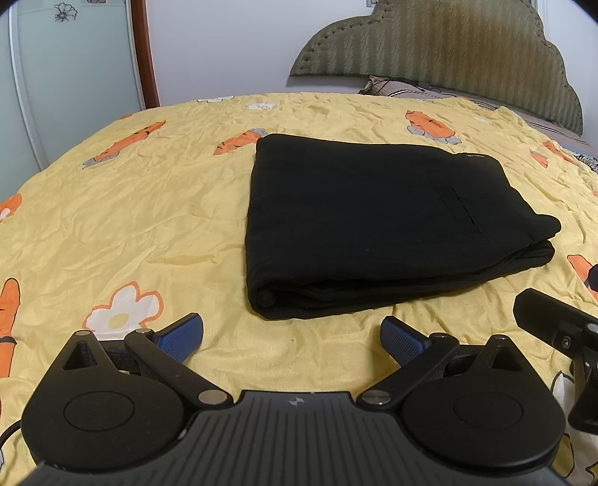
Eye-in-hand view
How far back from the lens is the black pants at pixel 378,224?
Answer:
18.8 cm
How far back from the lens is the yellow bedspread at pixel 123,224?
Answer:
22.8 cm
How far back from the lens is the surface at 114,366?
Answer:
6.5 cm
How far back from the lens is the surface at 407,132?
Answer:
39.9 cm
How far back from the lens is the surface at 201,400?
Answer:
6.0 cm
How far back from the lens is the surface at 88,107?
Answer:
74.4 cm
